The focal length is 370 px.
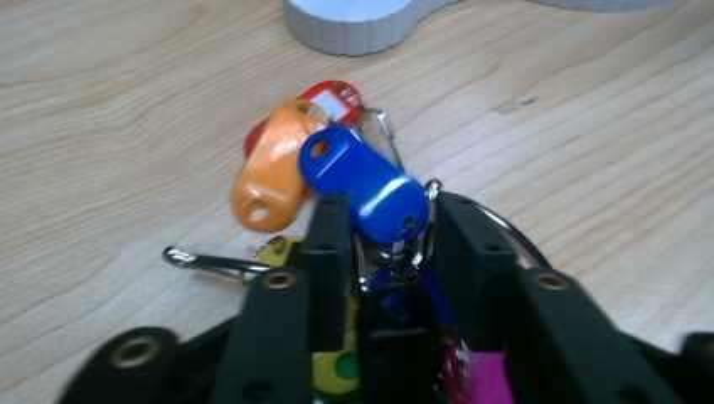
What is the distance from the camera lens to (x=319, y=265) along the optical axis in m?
0.079

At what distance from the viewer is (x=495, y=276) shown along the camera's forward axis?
0.245ft

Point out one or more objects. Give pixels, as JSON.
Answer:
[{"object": "orange tag", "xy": [275, 172]}, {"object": "red tag", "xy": [332, 101]}, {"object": "metal ring", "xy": [506, 231]}, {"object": "blue tag", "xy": [357, 180]}, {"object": "yellow tag", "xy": [278, 249]}]
